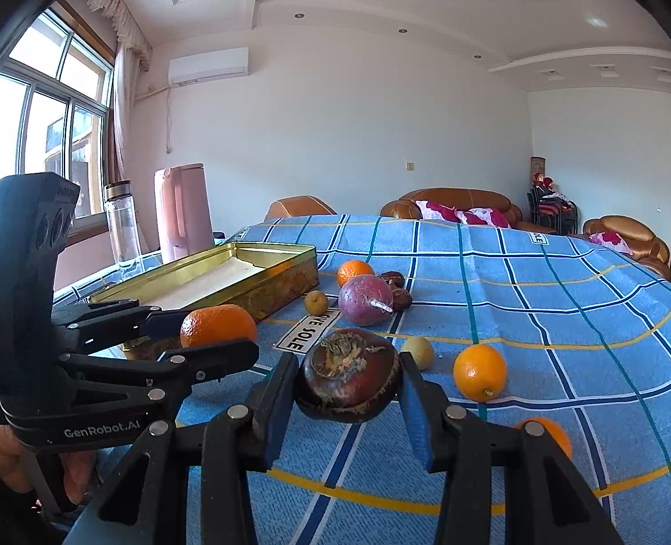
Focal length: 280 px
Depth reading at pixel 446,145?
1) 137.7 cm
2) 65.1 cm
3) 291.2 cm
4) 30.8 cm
3)

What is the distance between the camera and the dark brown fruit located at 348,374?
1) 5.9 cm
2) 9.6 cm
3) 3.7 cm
2)

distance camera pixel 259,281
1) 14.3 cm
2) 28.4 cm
2)

